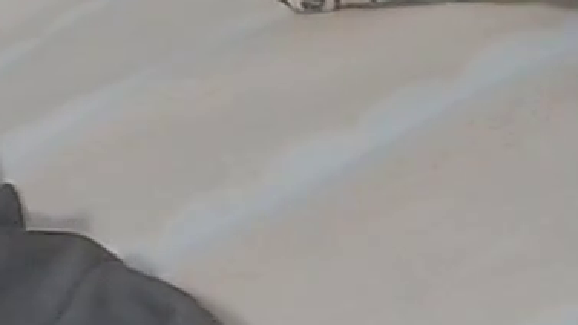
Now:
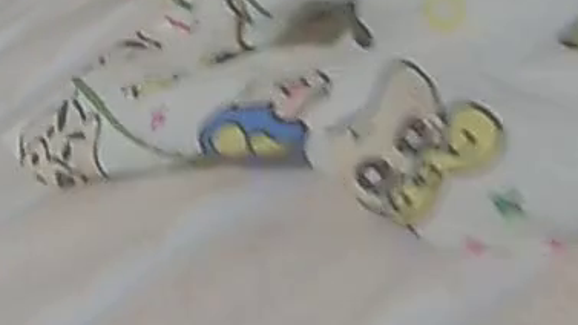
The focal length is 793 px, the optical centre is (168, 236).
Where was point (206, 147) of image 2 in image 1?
out of view
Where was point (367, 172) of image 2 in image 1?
out of view
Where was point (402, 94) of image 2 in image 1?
out of view
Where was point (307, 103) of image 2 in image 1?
out of view
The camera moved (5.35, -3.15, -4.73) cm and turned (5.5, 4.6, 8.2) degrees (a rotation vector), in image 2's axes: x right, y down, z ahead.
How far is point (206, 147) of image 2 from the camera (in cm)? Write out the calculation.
In image 1: out of view, so can't triangulate
Depth by eye ~ 23.1 cm
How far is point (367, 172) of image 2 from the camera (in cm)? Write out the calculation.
In image 1: out of view, so can't triangulate
Depth by eye ~ 19.3 cm
